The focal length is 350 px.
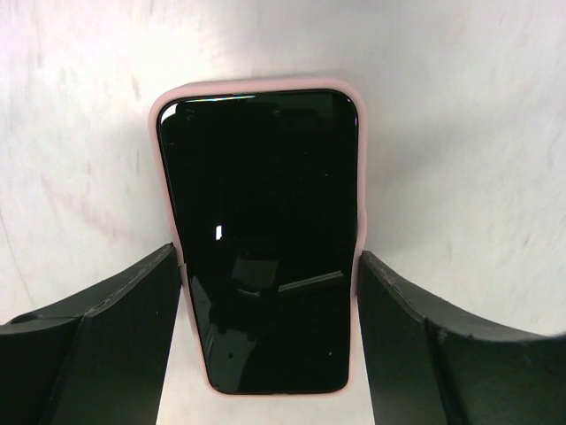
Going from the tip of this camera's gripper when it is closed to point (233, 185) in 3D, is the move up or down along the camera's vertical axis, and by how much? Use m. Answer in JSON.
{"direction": "up", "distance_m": 0.028}

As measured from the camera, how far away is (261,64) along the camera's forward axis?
0.122m

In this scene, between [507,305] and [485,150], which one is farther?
[507,305]

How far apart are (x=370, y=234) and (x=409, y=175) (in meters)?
0.030

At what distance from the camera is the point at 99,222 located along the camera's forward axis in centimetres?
14.7

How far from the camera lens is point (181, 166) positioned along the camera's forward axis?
0.123m

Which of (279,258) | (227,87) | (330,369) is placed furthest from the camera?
(330,369)

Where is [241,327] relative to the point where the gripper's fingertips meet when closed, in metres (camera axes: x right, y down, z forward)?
(-0.012, 0.031, 0.002)

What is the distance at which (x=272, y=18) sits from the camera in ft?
0.379

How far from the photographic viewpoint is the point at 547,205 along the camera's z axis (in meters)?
0.150

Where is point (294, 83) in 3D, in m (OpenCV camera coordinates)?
(0.004, -0.045, 0.117)

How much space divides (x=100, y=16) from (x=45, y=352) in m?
0.106

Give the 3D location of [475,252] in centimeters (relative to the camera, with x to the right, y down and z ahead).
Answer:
(9.0, 1.7, 16.0)

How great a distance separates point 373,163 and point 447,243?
0.054 m

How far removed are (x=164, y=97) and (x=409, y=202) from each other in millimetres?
104

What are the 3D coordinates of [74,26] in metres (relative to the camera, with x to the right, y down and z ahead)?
(-0.069, -0.063, 0.114)

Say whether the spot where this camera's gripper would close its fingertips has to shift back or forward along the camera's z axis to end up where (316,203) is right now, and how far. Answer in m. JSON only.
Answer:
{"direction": "back", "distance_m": 0.022}

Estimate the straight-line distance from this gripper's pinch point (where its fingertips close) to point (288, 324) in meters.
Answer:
0.030

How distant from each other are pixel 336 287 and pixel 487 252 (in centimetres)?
7.7

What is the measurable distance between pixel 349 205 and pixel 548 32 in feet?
0.299

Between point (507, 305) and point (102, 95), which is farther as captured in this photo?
point (507, 305)

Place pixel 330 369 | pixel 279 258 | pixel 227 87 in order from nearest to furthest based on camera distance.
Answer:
1. pixel 227 87
2. pixel 279 258
3. pixel 330 369

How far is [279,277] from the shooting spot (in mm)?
140

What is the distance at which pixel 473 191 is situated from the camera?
0.479 feet

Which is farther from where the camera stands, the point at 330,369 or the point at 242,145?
the point at 330,369

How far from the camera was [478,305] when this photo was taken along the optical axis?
0.572 feet

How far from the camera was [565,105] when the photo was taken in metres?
0.131
